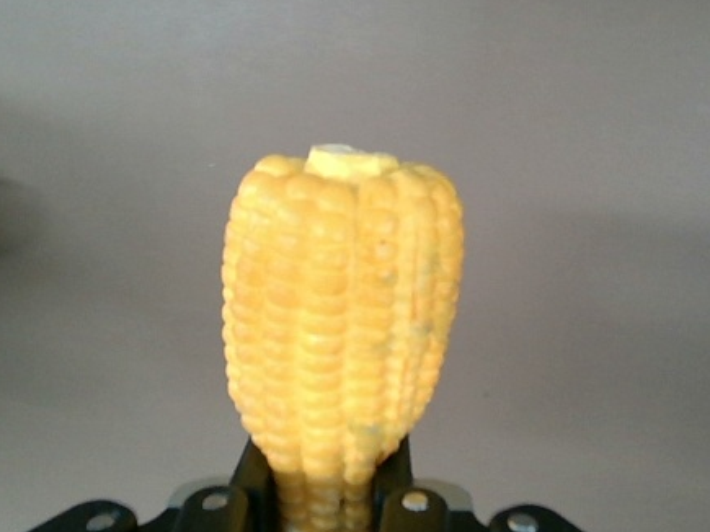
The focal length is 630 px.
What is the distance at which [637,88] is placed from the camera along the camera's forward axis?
0.414 metres

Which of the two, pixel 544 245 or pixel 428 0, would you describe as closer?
pixel 428 0

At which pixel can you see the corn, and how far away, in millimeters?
(343, 323), 117 millimeters

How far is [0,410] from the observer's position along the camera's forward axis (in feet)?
1.922

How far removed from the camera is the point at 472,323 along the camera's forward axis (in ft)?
1.574

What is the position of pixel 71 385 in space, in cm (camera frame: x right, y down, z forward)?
(-24.7, 10.4, 56.4)

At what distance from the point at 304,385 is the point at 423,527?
33 millimetres

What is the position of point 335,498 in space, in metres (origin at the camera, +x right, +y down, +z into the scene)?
(-0.004, 0.047, 0.132)

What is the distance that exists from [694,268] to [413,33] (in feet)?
0.850

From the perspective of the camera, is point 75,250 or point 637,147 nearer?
point 637,147

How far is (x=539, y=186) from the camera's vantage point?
444mm

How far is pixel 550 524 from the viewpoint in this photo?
0.111 metres

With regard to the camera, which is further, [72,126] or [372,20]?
[72,126]

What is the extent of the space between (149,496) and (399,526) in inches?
20.79

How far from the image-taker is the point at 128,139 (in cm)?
49.4

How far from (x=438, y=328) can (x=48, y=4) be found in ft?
1.585

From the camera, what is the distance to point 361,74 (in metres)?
0.447

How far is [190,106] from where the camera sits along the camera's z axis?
477 millimetres
